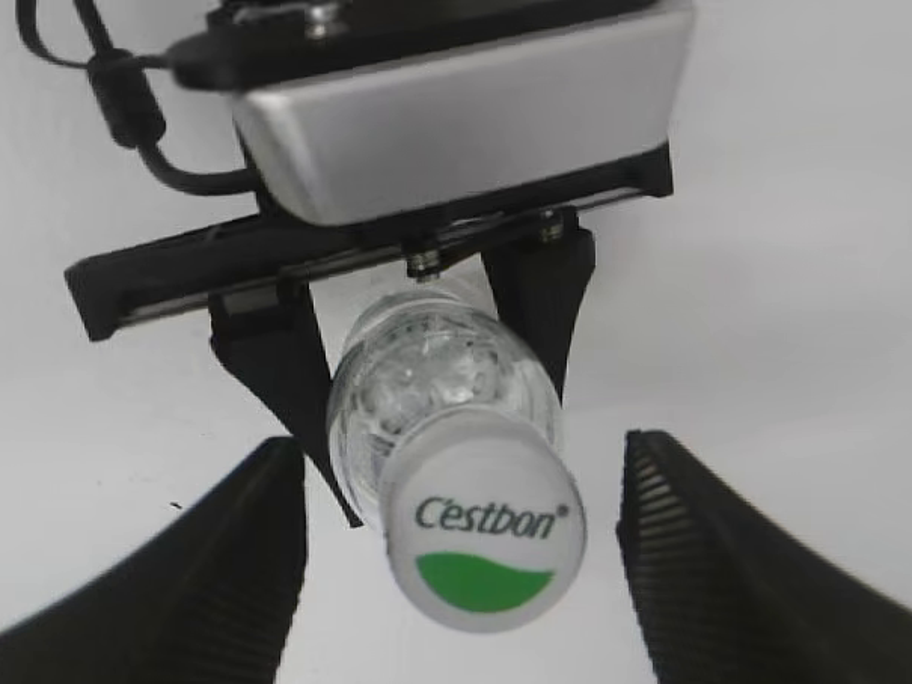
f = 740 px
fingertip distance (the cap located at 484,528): 20 mm.
